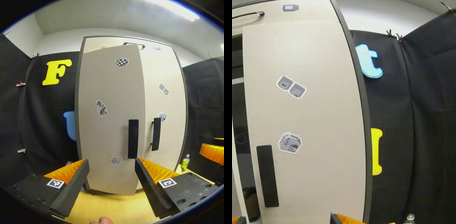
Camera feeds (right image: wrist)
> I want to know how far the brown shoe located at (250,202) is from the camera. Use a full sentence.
The distance from the camera to the brown shoe located at (250,202) is 396 mm.
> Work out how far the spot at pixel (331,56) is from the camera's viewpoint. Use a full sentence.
Relative to the camera, the spot at pixel (331,56) sits at a depth of 414 mm.
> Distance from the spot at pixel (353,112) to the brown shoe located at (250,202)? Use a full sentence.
Measured point to point, the brown shoe located at (250,202) and the spot at pixel (353,112) are 407 mm apart.
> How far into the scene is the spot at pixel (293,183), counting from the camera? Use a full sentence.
The camera is separated from the spot at pixel (293,183) by 335 mm.
